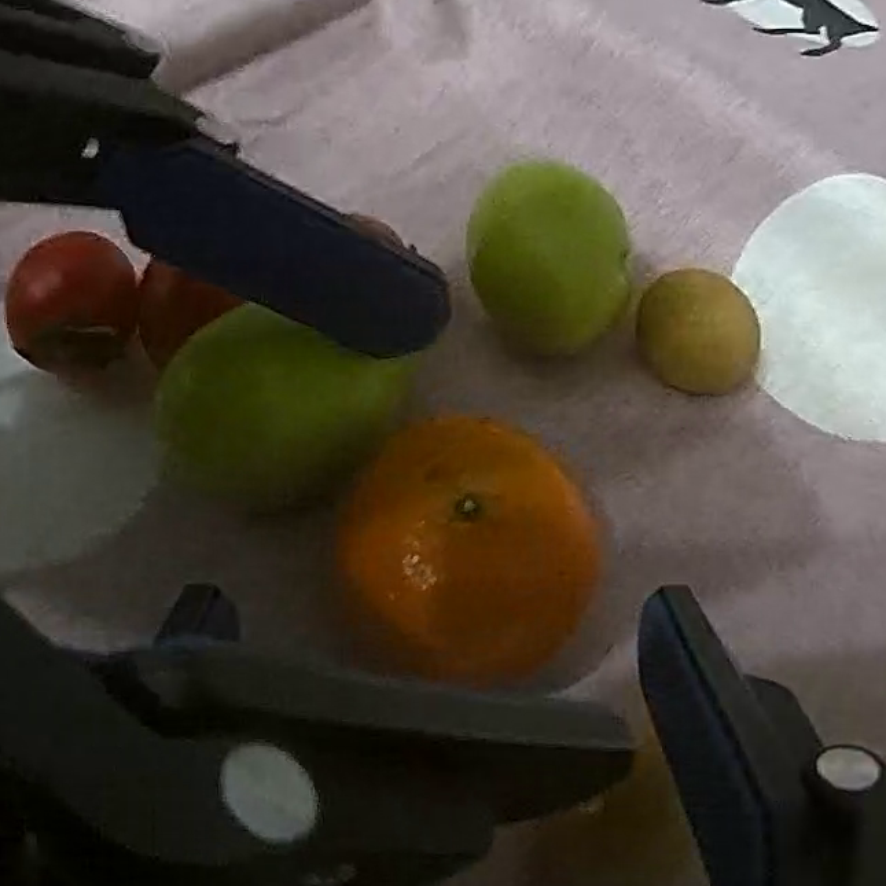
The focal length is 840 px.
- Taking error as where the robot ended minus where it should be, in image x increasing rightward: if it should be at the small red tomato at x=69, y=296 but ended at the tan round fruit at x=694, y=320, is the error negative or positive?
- positive
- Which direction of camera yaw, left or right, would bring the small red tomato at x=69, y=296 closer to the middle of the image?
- left
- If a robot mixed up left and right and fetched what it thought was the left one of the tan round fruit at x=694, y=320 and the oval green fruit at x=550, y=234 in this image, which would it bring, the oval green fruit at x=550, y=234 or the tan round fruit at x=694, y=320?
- the tan round fruit
